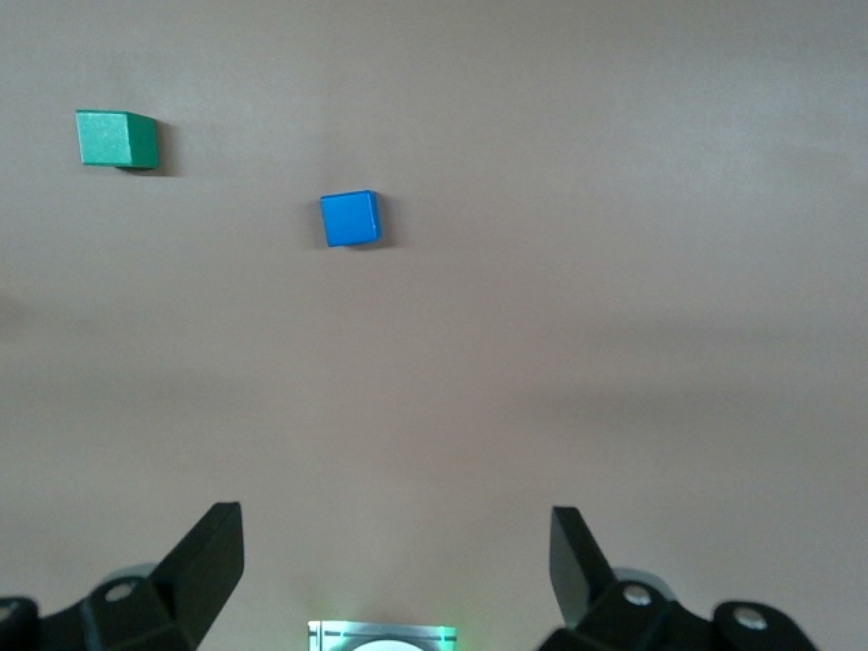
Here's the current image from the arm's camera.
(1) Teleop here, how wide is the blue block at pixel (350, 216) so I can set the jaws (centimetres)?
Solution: About 5.2 cm
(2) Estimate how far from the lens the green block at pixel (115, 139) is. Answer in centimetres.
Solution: About 48.9 cm
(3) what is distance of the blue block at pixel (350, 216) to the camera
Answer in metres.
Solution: About 0.511 m
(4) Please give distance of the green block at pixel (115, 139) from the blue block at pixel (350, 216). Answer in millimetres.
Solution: About 230 mm
